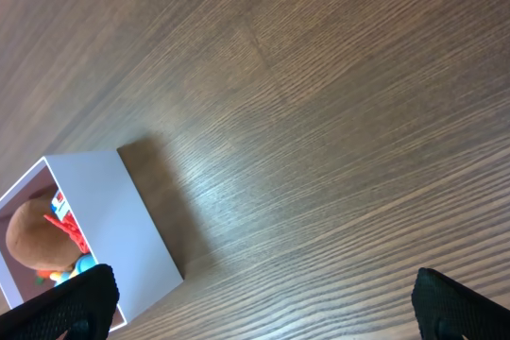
the brown plush toy near (42, 246) left/right from fingers: 26.4 centimetres left
forward gap from the gripper tips along the gripper's axis to the brown plush toy near (42, 246): 21.4 centimetres
